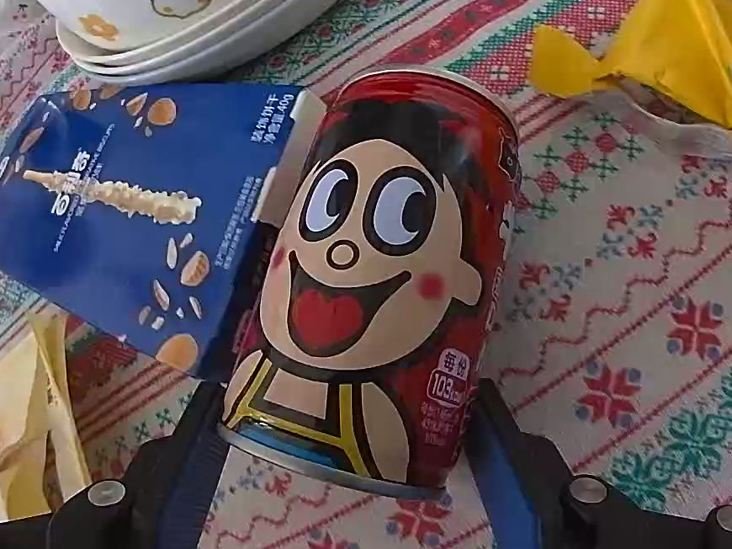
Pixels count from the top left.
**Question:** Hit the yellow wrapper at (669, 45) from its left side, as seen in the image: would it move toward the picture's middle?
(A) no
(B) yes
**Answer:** A

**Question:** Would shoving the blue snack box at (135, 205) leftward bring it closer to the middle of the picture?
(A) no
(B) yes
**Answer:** A

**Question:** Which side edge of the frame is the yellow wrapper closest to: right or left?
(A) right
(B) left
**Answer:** A

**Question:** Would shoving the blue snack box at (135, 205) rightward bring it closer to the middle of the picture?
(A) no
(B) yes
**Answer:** B

